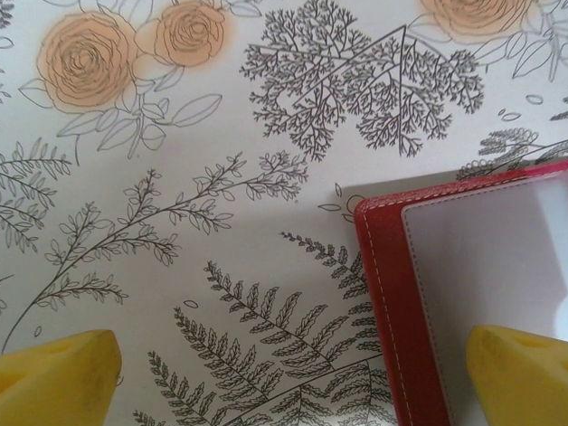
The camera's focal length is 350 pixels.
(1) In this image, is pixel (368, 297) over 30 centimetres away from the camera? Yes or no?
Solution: No.
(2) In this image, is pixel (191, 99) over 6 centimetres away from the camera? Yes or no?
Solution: Yes.
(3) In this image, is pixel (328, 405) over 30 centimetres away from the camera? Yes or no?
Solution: No.
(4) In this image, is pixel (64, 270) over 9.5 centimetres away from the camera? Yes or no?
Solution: Yes.
